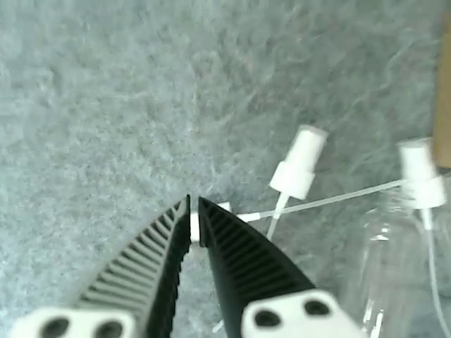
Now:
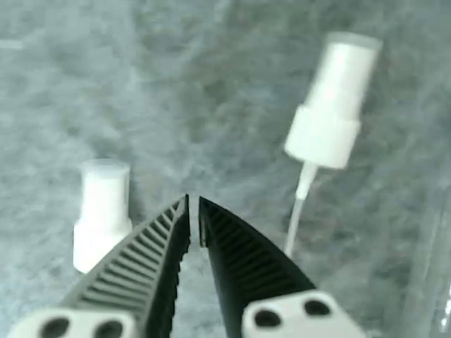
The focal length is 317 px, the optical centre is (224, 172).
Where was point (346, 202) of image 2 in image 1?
[304, 228]
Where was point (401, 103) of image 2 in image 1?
[340, 171]
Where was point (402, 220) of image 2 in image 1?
[339, 247]
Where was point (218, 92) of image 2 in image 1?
[235, 146]
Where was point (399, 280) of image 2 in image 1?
[336, 294]
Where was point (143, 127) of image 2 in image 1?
[187, 158]
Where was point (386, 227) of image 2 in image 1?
[328, 251]
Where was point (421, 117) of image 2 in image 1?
[352, 182]
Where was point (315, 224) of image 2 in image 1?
[283, 241]
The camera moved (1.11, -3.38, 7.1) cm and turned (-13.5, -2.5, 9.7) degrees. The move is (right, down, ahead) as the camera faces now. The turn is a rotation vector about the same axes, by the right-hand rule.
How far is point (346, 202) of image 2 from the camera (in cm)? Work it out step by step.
In image 1: (304, 228)
Lens distortion: small
Without the rotation = (304, 228) rotated by (13.5, 2.5, -9.7) degrees = (320, 138)
Parallax in y = 138 - 202 = -64 px
Pixels from centre = 138 - 172 = -34 px
Depth = (focal length * move down - pixels from centre * move ahead) / parallax = (317 * (-3.38) - (-34) * 7.1) / (-64) = (-1071.46 - (-241.4)) / (-64) = -830.06 / (-64) = 13.0 cm
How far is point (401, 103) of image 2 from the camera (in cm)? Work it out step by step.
In image 1: (340, 171)
Lens distortion: small
Without the rotation = (340, 171) rotated by (13.5, 2.5, -9.7) degrees = (352, 72)
Parallax in x = 352 - 401 = -49 px
Pixels from centre = 352 - 224 = 128 px
Depth = (focal length * move right - pixels from centre * move ahead) / parallax = (317 * 1.11 - 128 * 7.1) / (-49) = (351.87 - 908.8) / (-49) = -556.93 / (-49) = 11.4 cm
